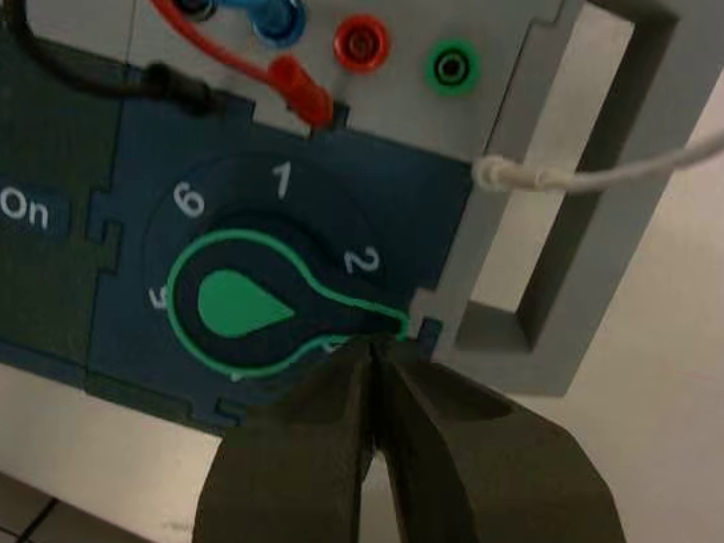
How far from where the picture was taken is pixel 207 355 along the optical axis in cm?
15.3

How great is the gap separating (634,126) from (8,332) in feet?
0.648

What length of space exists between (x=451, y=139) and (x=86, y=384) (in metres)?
0.141

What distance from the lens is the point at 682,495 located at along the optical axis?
281mm

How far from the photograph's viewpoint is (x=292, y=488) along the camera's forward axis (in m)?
0.072

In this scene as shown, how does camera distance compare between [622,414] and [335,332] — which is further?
[622,414]

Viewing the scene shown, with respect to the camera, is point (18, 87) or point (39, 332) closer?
point (18, 87)

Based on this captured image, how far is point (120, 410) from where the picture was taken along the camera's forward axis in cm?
29.4

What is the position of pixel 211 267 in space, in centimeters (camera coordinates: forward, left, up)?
(14.5, 3.9, 0.1)

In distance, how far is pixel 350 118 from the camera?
0.486 feet

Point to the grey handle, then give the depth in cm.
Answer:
(568, 208), 16.7 cm

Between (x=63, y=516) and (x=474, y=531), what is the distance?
494mm

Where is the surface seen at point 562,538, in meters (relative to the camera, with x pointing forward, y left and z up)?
(0.071, -0.024, -0.033)

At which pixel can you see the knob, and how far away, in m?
[244,306], 0.146 m

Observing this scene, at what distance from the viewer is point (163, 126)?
0.503 feet

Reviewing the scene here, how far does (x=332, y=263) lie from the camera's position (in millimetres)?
161

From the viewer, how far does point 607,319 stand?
10.04 inches

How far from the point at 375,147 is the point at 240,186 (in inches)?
1.54

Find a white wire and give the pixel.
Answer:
(723, 143)

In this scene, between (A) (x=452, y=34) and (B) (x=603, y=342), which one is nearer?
(A) (x=452, y=34)
